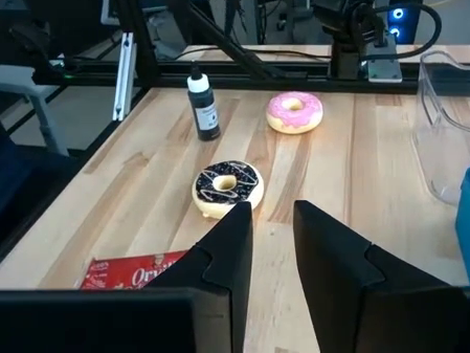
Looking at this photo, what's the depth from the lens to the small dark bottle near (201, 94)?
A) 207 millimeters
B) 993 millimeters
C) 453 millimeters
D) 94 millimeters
C)

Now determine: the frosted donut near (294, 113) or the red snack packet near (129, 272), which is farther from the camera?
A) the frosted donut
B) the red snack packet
A)

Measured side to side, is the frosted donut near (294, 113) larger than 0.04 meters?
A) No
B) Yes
B)

